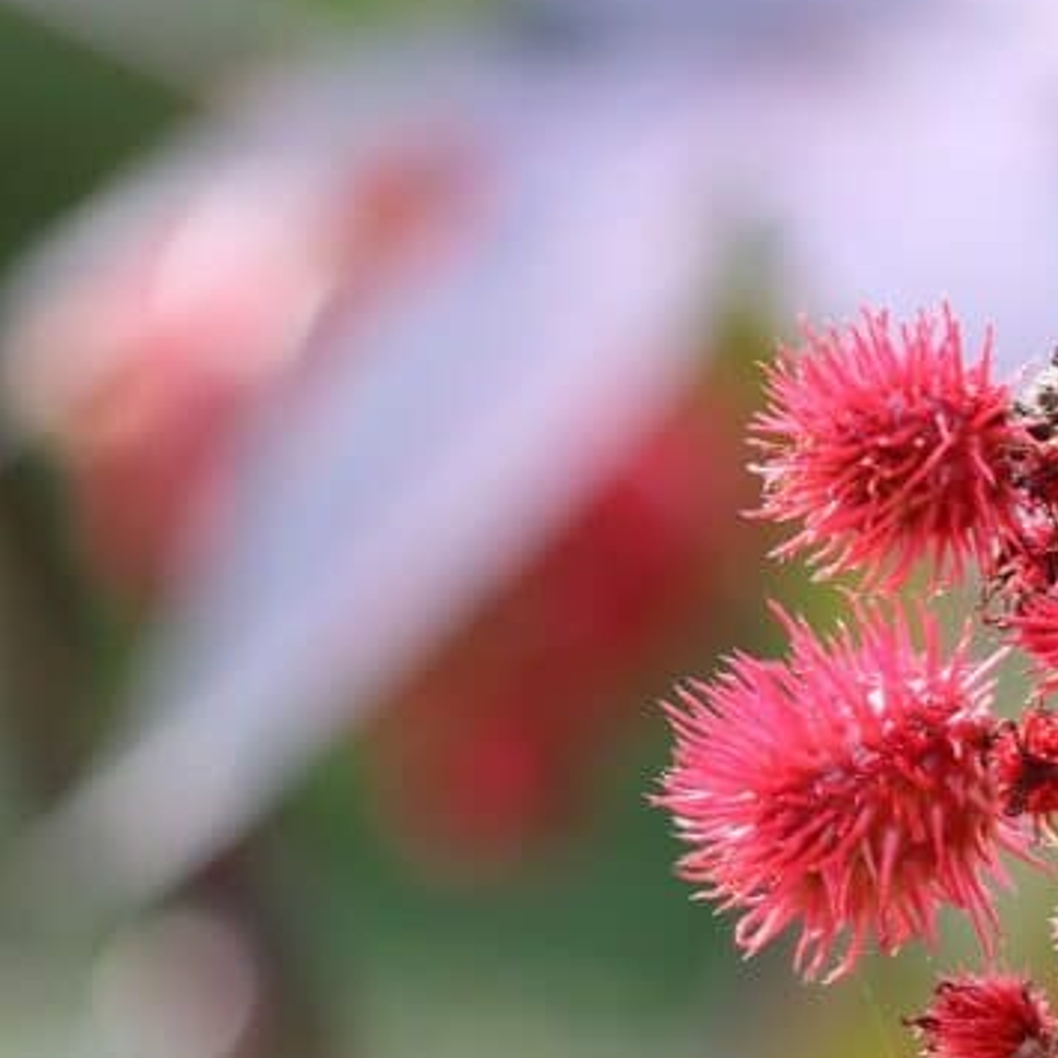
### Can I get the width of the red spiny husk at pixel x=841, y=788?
Approximately 2.7 cm.

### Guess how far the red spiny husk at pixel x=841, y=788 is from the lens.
40.9 cm.

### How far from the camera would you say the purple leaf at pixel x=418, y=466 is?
That's 67.2 cm.

